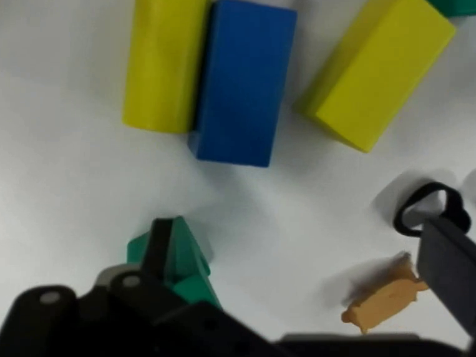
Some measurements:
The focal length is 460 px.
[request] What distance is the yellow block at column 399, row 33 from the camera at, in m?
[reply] 0.175 meters.
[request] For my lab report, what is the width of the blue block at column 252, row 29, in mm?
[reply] 31 millimeters.
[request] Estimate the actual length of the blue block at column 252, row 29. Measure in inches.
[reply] 2.3 inches.
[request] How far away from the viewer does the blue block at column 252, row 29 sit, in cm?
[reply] 16.5 centimeters.
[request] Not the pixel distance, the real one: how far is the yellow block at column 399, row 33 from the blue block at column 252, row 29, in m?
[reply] 0.058 meters.
